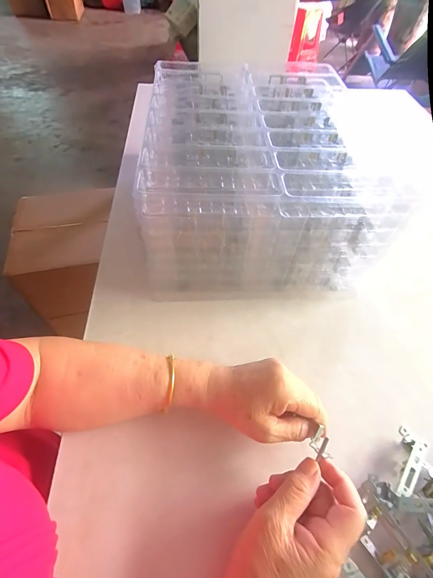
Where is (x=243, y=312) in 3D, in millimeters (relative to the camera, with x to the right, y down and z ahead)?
(43, 36, 449)

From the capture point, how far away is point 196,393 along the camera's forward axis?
0.318 meters

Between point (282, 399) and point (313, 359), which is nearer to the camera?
point (282, 399)

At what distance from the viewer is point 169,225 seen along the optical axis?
1.153ft

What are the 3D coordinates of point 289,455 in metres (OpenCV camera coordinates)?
(0.084, 0.191, 0.330)

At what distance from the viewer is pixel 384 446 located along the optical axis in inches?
13.65

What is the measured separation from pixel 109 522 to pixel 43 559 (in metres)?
0.118

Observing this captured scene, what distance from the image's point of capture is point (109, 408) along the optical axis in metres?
0.323

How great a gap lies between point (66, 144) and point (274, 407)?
270.9cm

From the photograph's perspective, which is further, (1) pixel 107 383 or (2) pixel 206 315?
(2) pixel 206 315

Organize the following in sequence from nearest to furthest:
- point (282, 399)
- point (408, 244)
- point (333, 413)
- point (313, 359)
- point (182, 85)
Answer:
point (282, 399) < point (333, 413) < point (313, 359) < point (182, 85) < point (408, 244)

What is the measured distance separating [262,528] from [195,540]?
0.096m

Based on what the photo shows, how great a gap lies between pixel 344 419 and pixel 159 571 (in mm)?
254

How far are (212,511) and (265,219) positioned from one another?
0.330 meters

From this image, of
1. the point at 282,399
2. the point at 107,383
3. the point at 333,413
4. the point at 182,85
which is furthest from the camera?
the point at 182,85

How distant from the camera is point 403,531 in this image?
0.297 meters

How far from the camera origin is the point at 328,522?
9.49 inches

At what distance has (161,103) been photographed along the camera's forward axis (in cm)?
51.6

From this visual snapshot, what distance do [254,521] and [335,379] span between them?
211 mm

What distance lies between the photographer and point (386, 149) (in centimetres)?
107.9

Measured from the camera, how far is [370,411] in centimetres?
37.0

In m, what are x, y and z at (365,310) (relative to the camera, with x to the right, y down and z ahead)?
(0.239, 0.034, 0.460)

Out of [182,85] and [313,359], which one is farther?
[182,85]
